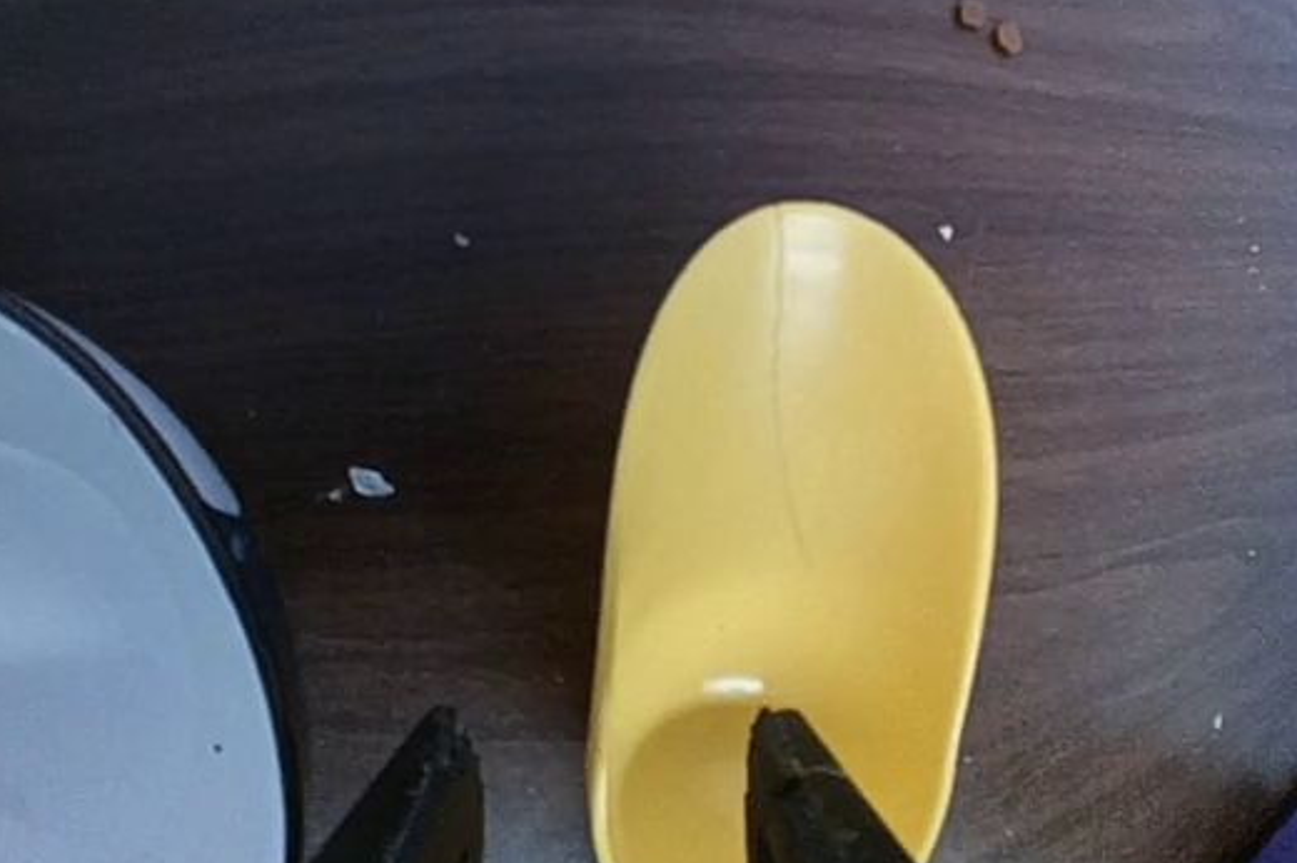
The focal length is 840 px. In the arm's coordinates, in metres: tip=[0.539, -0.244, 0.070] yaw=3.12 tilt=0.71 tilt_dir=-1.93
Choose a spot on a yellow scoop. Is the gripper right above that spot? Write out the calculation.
Yellow scoop: pixel (809, 495)
Where the gripper would land: (532, 672)
Gap right in the picture ≈ 0.026 m
Gap up in the picture ≈ 0.032 m
Picture right, in the arm's axes = (cos(yaw), sin(yaw)) = (cos(3.12), sin(3.12)) = (-1.000, 0.022)
Picture up, in the arm's axes = (-sin(yaw), cos(yaw)) = (-0.022, -1.000)
Move = gap right · picture right + gap up · picture up = 0.026 · (-1.000, 0.022) + 0.032 · (-0.022, -1.000) = (-0.027, -0.031) m
Goal = tip + move = (0.539, -0.244) + (-0.027, -0.031) = (0.512, -0.275) m
Distance to move = √((-0.027)² + (-0.031)²) = 0.041 m
Lined up (within 0.02 m)? 0.041 ≥ 0.02, so no
